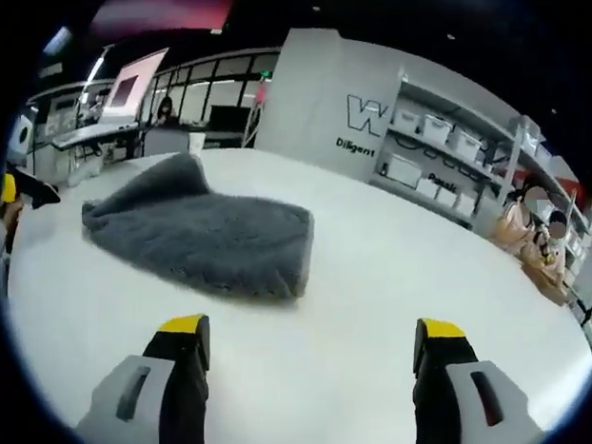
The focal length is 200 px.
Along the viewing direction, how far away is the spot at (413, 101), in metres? approx. 1.86 metres
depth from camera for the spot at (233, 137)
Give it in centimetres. approx. 255 centimetres
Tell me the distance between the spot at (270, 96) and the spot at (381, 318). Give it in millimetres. approx. 2981 millimetres
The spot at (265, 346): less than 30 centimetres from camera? yes
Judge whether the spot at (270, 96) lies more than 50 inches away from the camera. yes
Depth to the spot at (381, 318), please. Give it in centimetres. approx. 19 centimetres
